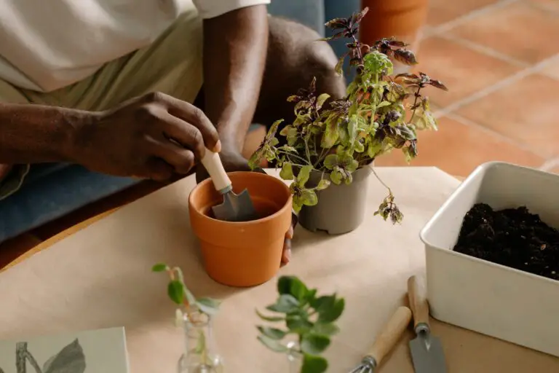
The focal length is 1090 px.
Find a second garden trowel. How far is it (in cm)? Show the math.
Location: (226, 189)
Endpoints: (205, 151), (244, 221)
Span in the image = sqrt((244 - 205)^2 + (221 - 151)^2) = 80 px
True span: about 9.9 cm
Depth = focal length * true span / span in the image = 1090 * 9.9 / 80 = 134.9 cm
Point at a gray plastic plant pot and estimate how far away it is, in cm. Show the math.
Location: (337, 205)
Endpoints: (306, 228), (372, 171)
Span in the image = sqrt((372 - 306)^2 + (228 - 171)^2) = 87 px
True span: about 11.4 cm
Depth = focal length * true span / span in the image = 1090 * 11.4 / 87 = 142.8 cm
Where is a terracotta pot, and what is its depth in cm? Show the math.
Location: (242, 237)
Endpoints: (231, 285), (255, 172)
Span in the image = sqrt((255 - 231)^2 + (285 - 172)^2) = 116 px
True span: about 14.2 cm
Depth = focal length * true span / span in the image = 1090 * 14.2 / 116 = 133.4 cm
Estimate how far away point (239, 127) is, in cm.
165.0
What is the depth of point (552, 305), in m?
1.207
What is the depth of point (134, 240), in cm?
143.6
